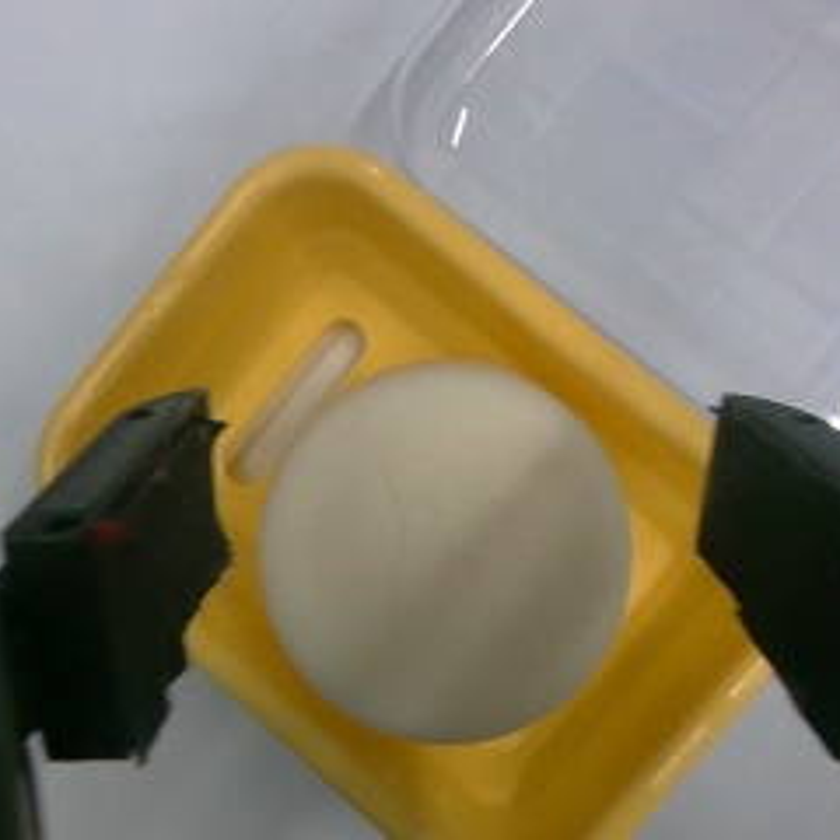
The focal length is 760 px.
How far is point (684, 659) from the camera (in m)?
0.14
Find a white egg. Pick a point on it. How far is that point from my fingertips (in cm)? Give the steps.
Where the fingertips would meet: pixel (457, 470), depth ≈ 11.4 cm
White egg: pixel (446, 547), depth ≈ 12.5 cm
Ahead = object depth - fingertip depth = 12.5 - 11.4 = 1.1 cm
Right of the fingertips ≈ -0.1 cm
Down from the fingertips ≈ 1.3 cm
Total distance = sqrt(ahead^2 + right^2 + down^2) = sqrt(1.1^2 + (-0.1)^2 + 1.3^2) = 1.7 cm
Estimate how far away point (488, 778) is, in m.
0.15
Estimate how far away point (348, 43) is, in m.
0.17
